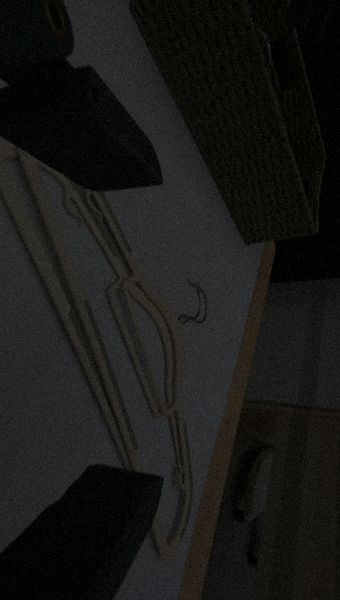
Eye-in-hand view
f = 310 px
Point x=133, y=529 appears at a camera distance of 2.8 inches.
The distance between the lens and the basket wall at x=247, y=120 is 15.9 inches.
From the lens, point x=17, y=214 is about 8.9 inches away.
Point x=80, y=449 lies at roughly 9.9 inches from the camera.
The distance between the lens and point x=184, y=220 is 16.0 inches.
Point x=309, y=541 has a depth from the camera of 42.9 inches.
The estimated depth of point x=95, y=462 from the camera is 10.3 inches.
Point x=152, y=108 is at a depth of 14.6 inches.
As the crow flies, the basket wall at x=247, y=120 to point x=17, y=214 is 12.9 inches.
